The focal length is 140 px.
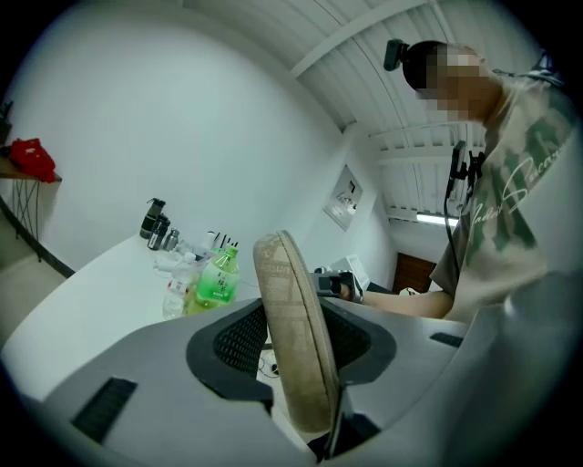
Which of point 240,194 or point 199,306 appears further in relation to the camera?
point 240,194

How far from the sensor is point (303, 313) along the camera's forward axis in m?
0.08

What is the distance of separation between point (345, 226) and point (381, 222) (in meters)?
1.71

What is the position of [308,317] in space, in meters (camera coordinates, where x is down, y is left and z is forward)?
(0.055, -0.011, 0.081)

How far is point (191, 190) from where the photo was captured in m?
0.84

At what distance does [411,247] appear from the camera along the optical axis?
3157 millimetres

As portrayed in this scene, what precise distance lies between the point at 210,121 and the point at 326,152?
1.18 meters

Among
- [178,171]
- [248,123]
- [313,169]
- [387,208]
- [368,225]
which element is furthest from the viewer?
[387,208]

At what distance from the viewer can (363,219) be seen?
1.70 m

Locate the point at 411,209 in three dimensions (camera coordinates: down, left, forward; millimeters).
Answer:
(-481, -2506, 2320)

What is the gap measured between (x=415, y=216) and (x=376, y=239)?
1000 mm

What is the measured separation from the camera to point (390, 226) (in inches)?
119.68

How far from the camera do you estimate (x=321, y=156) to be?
1.38m

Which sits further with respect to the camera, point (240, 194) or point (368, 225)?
point (368, 225)

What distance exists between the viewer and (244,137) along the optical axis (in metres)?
0.94

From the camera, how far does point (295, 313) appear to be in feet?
0.28

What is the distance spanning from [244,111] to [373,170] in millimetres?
1718
